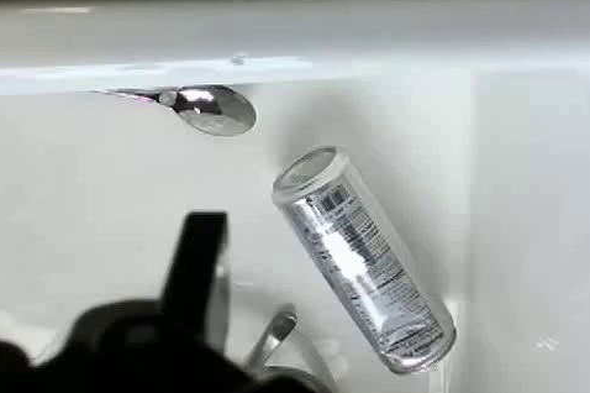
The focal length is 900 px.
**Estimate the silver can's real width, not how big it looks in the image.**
5.1 centimetres.

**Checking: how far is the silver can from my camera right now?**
52.9 centimetres.

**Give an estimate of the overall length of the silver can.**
15.7 centimetres.

